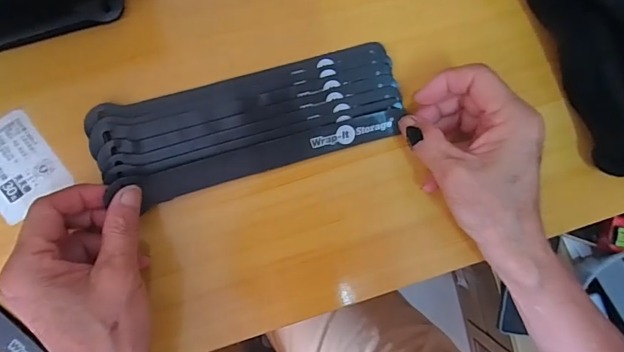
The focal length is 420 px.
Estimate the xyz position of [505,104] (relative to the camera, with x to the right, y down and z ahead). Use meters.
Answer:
(0.109, -0.040, 0.235)

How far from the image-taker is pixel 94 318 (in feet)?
0.706

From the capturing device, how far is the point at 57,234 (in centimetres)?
22.7

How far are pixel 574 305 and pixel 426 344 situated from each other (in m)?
0.194

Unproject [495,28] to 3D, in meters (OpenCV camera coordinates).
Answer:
(0.132, -0.107, 0.301)

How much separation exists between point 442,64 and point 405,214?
11.0cm

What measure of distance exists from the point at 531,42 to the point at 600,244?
0.489 m

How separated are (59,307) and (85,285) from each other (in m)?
0.015

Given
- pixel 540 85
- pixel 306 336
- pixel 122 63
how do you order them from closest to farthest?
pixel 122 63 < pixel 540 85 < pixel 306 336

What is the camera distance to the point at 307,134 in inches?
10.97

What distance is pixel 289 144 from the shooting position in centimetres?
27.8

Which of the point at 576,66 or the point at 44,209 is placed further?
the point at 576,66

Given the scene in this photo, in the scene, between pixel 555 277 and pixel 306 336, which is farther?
pixel 306 336

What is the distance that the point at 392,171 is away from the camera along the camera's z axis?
29.4 centimetres

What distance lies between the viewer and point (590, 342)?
0.258 meters

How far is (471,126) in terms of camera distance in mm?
275

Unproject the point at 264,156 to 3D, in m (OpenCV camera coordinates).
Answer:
(-0.032, -0.013, 0.278)

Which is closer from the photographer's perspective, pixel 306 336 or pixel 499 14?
pixel 499 14

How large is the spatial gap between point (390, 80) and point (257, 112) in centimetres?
9.3

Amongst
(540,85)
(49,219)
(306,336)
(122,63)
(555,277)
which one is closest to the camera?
(49,219)

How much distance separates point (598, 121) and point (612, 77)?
0.031 m

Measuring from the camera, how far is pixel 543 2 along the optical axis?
28.5 cm

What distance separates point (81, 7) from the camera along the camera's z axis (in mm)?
240
